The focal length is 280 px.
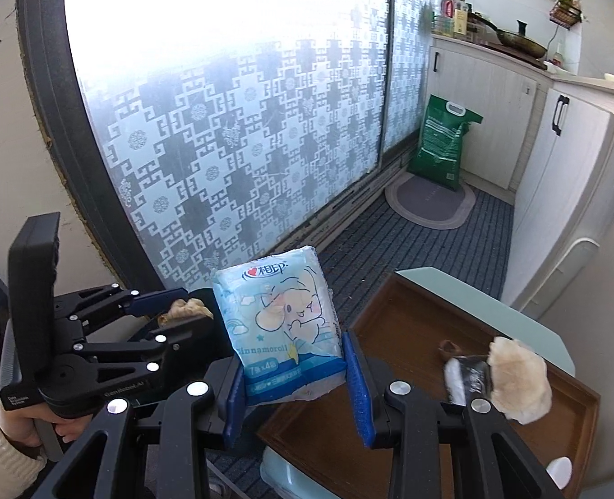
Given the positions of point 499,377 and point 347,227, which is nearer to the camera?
point 499,377

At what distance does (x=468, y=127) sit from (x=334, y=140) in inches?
32.98

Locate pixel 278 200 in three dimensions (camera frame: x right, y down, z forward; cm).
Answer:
(-6.8, -11.6, 65.1)

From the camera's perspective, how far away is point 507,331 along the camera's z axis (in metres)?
0.219

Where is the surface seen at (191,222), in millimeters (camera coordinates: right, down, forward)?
(-208, -50, 467)

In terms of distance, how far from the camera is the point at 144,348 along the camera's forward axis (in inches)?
5.86

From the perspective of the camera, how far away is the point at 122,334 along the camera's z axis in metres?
0.369

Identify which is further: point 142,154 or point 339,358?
point 142,154

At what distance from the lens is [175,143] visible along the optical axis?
371 millimetres

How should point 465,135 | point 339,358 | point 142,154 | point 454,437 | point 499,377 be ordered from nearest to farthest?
point 454,437
point 339,358
point 499,377
point 142,154
point 465,135

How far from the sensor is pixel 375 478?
5.13 inches

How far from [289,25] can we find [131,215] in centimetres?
45.7

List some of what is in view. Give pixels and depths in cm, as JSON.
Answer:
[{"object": "tissue pack", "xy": [280, 321], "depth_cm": 10.5}, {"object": "crumpled tissue", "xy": [520, 384], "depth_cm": 13.6}]

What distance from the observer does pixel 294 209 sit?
0.723 m

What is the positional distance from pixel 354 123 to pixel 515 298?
66.6 cm

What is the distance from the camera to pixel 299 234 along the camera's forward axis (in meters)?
0.779

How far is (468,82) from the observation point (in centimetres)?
94.1

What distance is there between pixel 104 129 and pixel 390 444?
41.3cm
